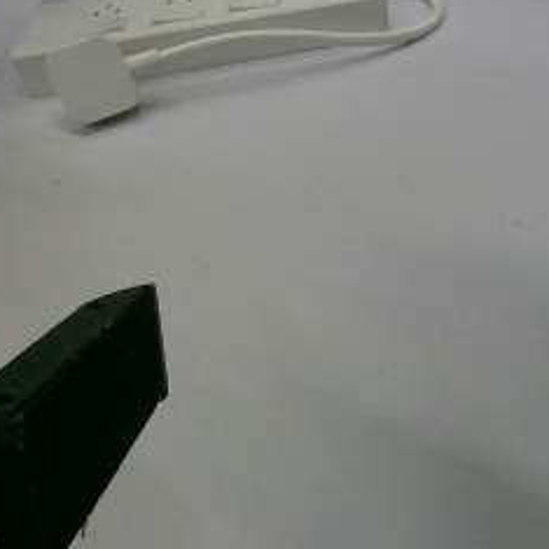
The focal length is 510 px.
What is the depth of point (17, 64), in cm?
27.5
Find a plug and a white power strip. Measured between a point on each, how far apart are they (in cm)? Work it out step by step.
Plug: at (89, 71), depth ~ 24.8 cm
White power strip: at (148, 17), depth ~ 29.2 cm
Difference in the image plane ~ 4.9 cm
Depth difference = 29.2 - 24.8 = 4.4 cm
Distance = sqrt(difference in the image plane**2 + depth difference**2) = sqrt(4.9**2 + 4.4**2) = 6.6 cm
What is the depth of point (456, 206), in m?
0.200
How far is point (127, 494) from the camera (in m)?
0.134
